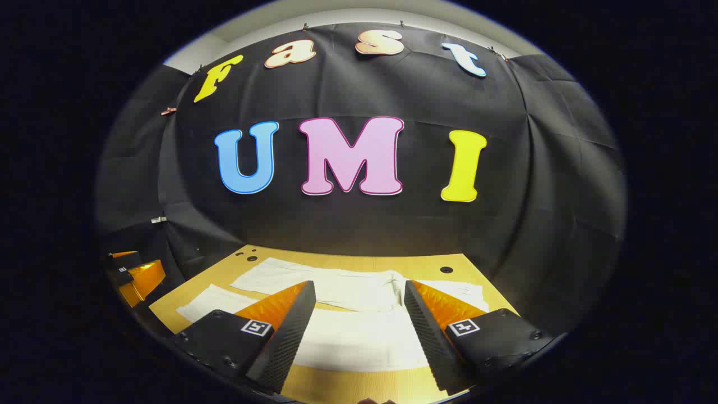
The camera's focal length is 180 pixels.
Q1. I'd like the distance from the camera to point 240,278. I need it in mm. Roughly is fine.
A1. 537 mm

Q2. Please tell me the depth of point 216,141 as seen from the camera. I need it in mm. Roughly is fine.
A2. 501 mm

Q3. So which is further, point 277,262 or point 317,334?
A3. point 277,262

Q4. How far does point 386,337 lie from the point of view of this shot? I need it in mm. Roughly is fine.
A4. 306 mm

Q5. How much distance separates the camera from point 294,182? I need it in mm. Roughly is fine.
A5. 629 mm

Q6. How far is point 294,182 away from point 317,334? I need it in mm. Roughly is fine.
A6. 564 mm

